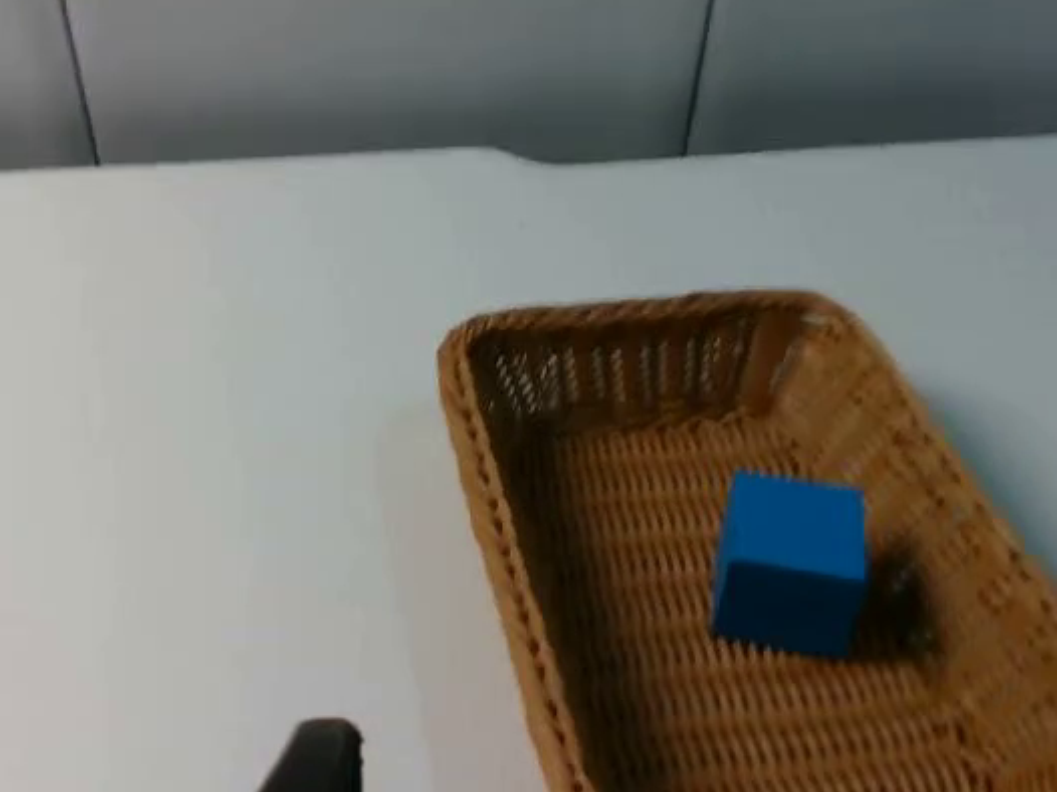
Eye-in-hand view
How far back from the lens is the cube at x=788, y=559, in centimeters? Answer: 46.0 centimeters
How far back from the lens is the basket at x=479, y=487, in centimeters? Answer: 48.9 centimeters
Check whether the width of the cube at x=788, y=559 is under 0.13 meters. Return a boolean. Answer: true
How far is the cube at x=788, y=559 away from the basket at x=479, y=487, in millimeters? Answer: 120 millimeters
